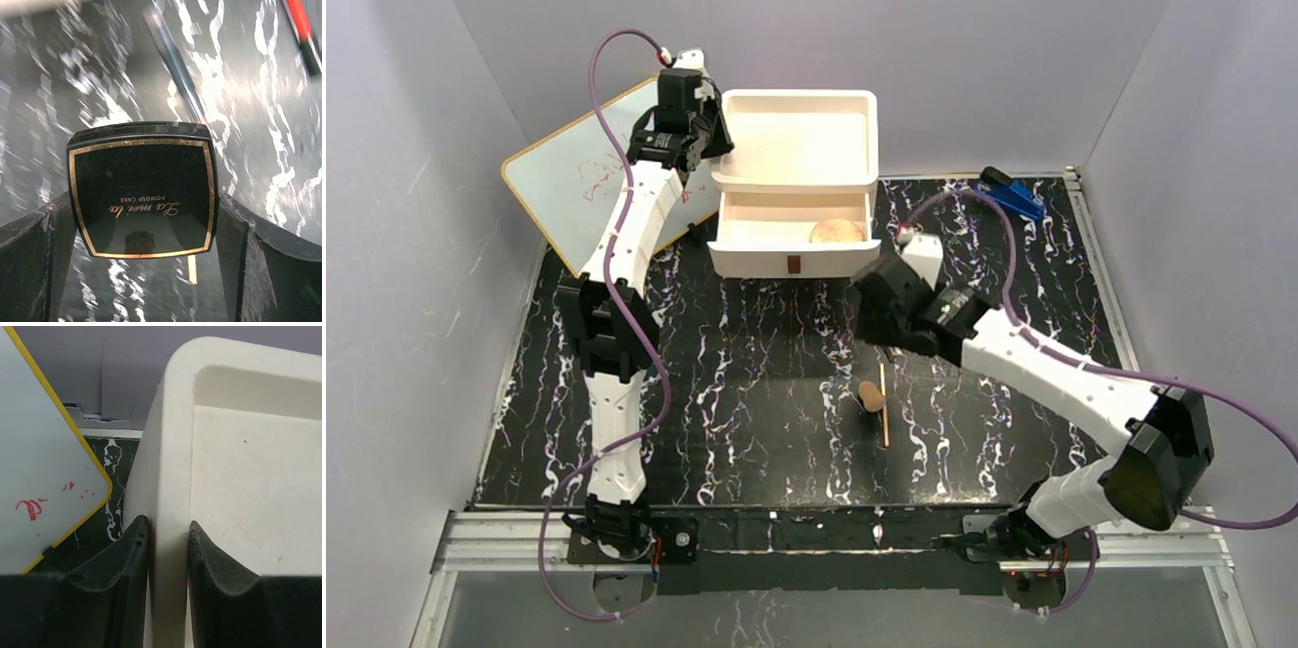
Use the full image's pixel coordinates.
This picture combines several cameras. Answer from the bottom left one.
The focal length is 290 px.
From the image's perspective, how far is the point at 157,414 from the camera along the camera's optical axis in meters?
0.14

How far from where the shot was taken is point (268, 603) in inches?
1.36

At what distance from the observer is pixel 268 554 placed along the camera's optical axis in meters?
0.16

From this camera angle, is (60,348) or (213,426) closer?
(213,426)

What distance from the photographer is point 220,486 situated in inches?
6.44

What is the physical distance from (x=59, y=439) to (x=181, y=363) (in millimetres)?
188

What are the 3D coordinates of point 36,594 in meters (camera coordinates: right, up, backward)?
(-0.015, -0.013, -0.035)

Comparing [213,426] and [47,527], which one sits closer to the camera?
[213,426]

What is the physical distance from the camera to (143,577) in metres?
0.11

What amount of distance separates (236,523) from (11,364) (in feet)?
0.68

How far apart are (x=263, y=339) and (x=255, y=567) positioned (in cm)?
24.0

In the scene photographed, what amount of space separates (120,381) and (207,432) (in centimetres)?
19.9

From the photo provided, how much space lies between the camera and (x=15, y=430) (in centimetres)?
25.4

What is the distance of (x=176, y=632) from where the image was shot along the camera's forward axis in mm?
114

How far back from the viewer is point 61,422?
0.28 meters

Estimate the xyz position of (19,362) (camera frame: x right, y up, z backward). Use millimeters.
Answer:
(-111, 98, -231)

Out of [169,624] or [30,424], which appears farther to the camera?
[30,424]

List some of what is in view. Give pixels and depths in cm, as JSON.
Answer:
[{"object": "white drawer box", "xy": [310, 494], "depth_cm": 17.2}]
